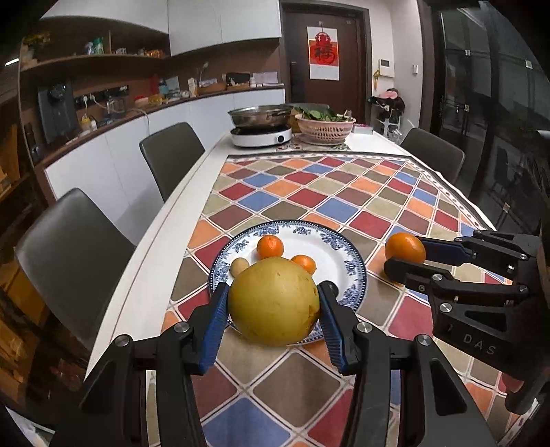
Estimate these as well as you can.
- What's the actual width across the yellow fruit at 274,298?
- 4.7 cm.
- depth from camera for the steel pot at 258,117
- 68.2 cm.
- Say the depth of the blue-and-white plate at 339,261.
- 29.9 cm.
